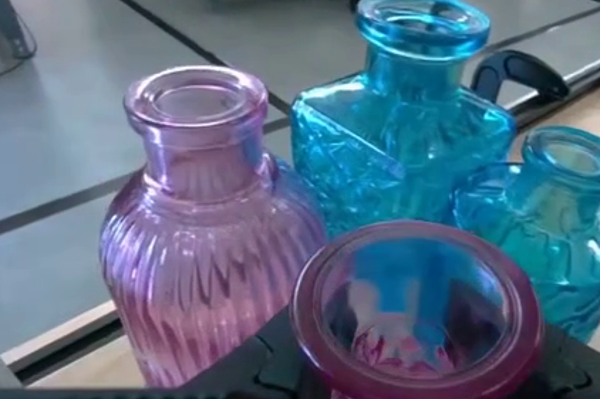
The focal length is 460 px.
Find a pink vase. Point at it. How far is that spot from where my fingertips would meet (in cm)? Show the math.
Where the fingertips would meet: at (402, 300), depth ≈ 11.0 cm
Pink vase: at (415, 313), depth ≈ 9.4 cm
Forward = object depth − fingertip depth = 9.4 − 11.0 = -1.6 cm
Right of the fingertips ≈ 0.1 cm
Down from the fingertips ≈ 0.0 cm
Straight-line distance = √(forward² + right² + down²) = √((-1.6)² + 0.1² + 0.0²) = 1.6 cm
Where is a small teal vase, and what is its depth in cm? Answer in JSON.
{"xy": [535, 206], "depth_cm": 13.4}
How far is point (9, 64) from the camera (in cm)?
237.2
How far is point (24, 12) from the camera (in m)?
2.922
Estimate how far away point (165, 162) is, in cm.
9.7
